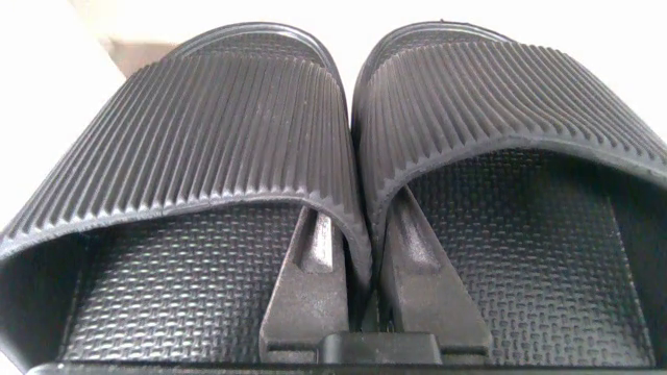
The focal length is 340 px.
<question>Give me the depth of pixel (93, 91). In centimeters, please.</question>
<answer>19 centimeters</answer>
